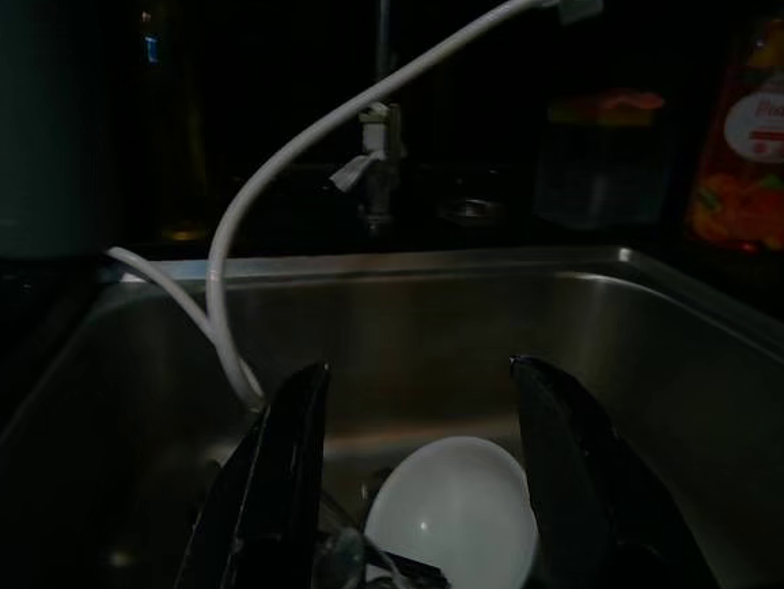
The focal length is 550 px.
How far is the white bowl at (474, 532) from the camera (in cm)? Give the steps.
Physical span ≈ 14.2 cm
Edge pixels: (406, 460), (522, 584)
Apparent span = √((522 - 406)² + (584 - 460)²) = 170 px
Depth = focal length · physical span / apparent span = 550 · 14.2 / 170 = 45.9 cm
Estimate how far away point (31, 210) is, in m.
0.423
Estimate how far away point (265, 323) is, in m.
0.506
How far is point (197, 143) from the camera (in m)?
0.481
